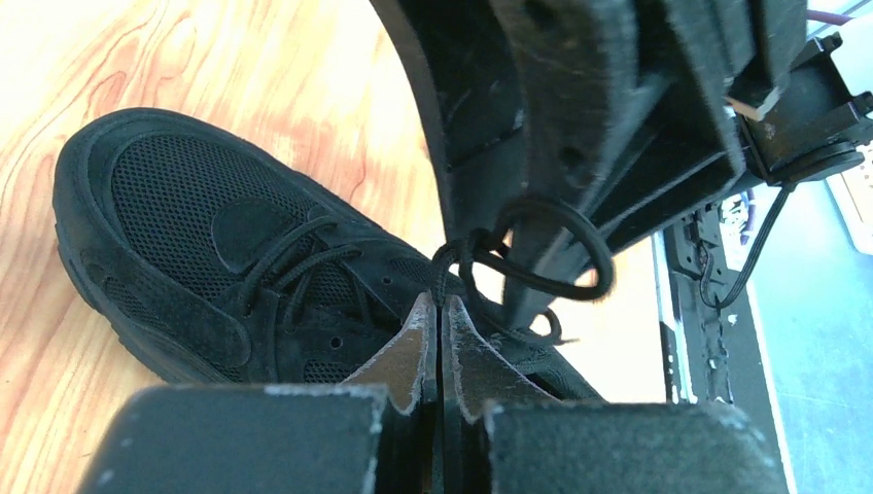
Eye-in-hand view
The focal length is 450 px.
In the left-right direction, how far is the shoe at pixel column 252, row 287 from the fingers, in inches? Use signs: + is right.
-2.4
